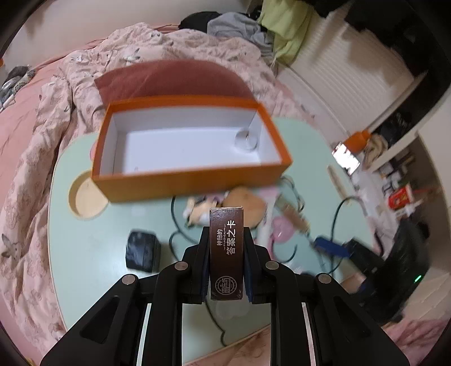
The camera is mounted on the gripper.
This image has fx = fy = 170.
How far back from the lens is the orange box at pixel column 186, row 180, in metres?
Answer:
About 0.181 metres.
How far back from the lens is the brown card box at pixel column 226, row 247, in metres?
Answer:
About 0.091 metres.
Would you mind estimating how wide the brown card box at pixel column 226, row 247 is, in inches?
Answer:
About 0.7 inches.
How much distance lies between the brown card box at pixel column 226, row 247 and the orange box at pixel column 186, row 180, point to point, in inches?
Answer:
It comes to 4.2 inches.
